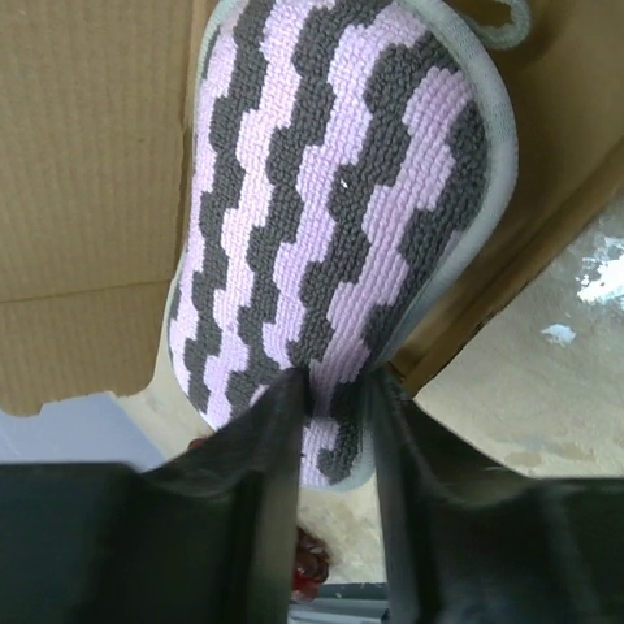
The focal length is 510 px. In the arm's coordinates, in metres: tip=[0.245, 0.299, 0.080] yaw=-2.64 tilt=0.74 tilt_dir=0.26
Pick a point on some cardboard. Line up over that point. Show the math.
Cardboard: at (53, 107)
Going straight down, the gripper lands at: (338, 381)
Gap right in the image ≈ -0.087 m
Gap up in the image ≈ 0.065 m
Image right, in the arm's axes = (cos(yaw), sin(yaw)) = (cos(-2.64), sin(-2.64)) = (-0.877, -0.481)
Image up, in the arm's axes = (-sin(yaw), cos(yaw)) = (0.481, -0.877)
Move = gap right × image right + gap up × image up = -0.087 × (-0.877, -0.481) + 0.065 × (0.481, -0.877) = (0.108, -0.015) m
Target = tip + move = (0.245, 0.299) + (0.108, -0.015) = (0.353, 0.284) m
Distance to move = √(0.108² + (-0.015)²) = 0.109 m
Lined up before the move (within 0.02 m)? 0.109 ≥ 0.02, so no
